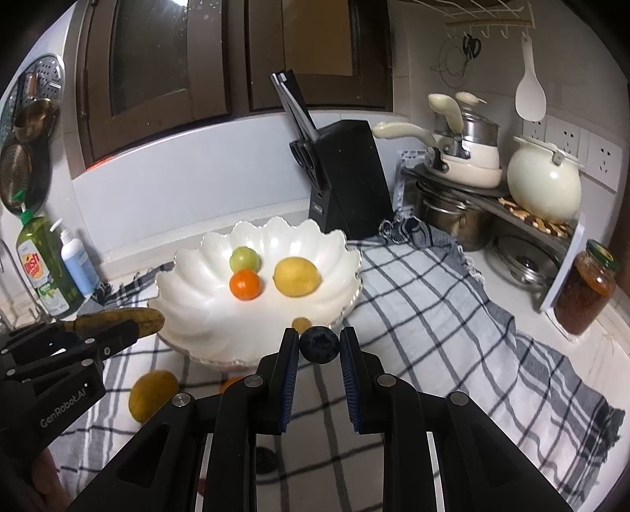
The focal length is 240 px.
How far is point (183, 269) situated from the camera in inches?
13.37

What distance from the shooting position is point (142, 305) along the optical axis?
1.130 ft

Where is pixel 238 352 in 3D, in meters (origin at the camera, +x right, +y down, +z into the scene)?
(-0.096, 0.097, 0.266)

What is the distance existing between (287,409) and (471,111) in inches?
21.16

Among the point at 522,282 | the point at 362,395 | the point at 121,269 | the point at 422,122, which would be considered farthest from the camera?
the point at 422,122

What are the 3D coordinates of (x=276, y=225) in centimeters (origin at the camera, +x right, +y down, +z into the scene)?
(-7.3, -7.9, 41.0)

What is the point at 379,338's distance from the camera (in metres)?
0.287

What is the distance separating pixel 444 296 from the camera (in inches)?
13.06

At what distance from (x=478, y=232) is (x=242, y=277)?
1.448 feet

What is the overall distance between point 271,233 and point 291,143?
0.543 feet

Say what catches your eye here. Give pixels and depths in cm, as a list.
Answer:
- checked cloth [433,315]: 30.8 cm
- blueberry [319,345]: 11.6 cm

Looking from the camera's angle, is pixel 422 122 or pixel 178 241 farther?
pixel 422 122

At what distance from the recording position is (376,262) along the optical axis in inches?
16.30

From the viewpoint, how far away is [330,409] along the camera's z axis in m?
0.216

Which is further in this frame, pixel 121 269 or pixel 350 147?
pixel 121 269

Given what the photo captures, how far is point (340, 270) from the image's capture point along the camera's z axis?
1.109ft

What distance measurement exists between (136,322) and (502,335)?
0.400 meters

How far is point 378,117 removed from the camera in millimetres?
463
